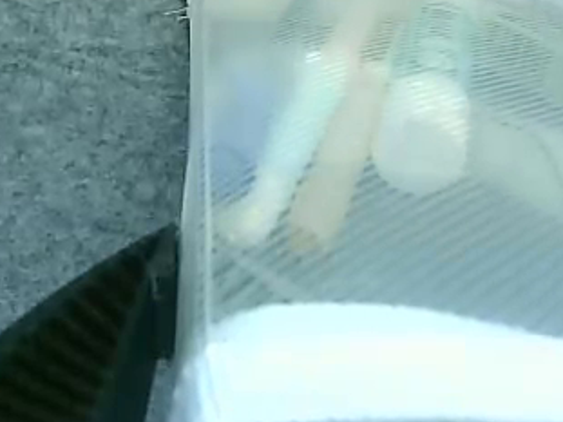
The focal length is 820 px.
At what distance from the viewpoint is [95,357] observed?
0.358 feet

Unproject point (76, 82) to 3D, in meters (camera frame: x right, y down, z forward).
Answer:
(-0.068, -0.042, 0.263)

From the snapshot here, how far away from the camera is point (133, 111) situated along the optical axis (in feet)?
0.876

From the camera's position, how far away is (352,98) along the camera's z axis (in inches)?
9.50

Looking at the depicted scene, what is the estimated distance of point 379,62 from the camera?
9.93 inches

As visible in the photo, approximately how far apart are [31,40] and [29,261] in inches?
2.89

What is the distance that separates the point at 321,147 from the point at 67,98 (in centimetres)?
9.2

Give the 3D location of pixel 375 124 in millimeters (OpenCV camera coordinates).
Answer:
(27, -25, 236)

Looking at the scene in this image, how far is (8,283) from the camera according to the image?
0.268 metres

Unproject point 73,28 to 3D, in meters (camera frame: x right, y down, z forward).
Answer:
(-0.068, -0.060, 0.261)

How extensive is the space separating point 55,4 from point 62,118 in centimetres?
3.8

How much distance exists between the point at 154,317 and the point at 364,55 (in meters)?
0.146

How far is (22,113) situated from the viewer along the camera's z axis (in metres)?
0.262

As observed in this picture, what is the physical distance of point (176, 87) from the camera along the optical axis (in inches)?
10.54

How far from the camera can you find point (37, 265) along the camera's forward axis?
0.882 ft

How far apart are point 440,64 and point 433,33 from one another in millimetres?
11

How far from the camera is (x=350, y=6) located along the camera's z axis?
25.7 cm
